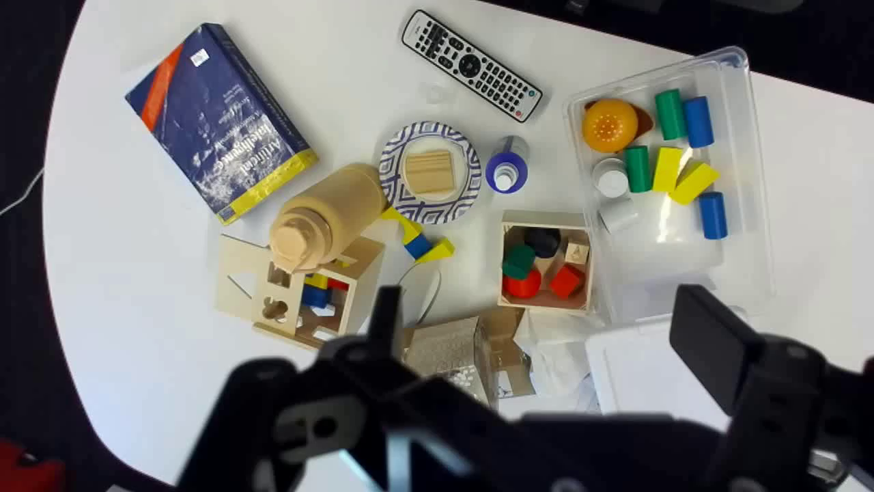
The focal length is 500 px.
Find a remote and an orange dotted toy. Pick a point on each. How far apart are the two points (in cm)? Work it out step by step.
Remote: at (432, 39), depth ≈ 68.0 cm
Orange dotted toy: at (611, 117), depth ≈ 66.1 cm
Difference across the image ≈ 26.0 cm
Depth difference = 68.0 - 66.1 = 1.9 cm
Distance = √(difference across the image² + depth difference²) = √(26.0² + 1.9²) = 26.1 cm
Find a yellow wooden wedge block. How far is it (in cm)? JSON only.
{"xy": [702, 175], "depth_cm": 68.3}
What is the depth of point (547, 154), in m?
0.726
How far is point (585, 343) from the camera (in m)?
0.692
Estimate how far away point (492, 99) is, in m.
0.693
